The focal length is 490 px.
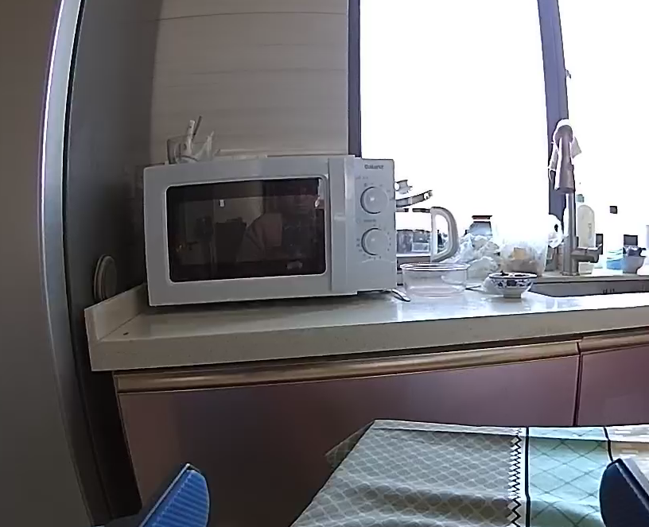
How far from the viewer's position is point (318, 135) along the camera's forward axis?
3.973ft

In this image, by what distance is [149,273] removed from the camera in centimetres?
82.8

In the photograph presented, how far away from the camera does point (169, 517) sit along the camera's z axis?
3.43 inches

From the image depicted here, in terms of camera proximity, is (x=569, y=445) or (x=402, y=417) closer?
(x=569, y=445)

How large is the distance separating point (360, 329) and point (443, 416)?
18.1 cm

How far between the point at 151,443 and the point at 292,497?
0.731ft

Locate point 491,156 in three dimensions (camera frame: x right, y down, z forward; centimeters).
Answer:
(49.0, -33.3, 139.3)

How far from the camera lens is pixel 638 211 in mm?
1359

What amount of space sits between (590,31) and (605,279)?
943 millimetres

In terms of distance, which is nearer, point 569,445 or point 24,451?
point 569,445

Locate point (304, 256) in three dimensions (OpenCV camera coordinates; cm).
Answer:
(-3.5, -1.3, 84.4)

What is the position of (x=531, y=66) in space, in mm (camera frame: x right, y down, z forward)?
(637, -661, 1399)

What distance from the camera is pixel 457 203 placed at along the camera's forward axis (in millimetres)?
1375

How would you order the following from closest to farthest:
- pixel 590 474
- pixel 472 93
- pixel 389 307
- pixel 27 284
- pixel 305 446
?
pixel 590 474 → pixel 27 284 → pixel 305 446 → pixel 389 307 → pixel 472 93

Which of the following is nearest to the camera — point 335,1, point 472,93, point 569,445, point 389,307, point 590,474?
point 590,474

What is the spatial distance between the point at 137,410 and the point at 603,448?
0.591 metres

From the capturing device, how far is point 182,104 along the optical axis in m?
1.157

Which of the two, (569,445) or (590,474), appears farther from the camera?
(569,445)

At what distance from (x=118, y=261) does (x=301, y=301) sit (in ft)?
1.149

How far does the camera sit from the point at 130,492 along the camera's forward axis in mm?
690

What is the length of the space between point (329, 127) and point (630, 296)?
0.807m

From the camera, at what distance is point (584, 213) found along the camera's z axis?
124.1 cm

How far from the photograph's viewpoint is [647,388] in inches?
28.55
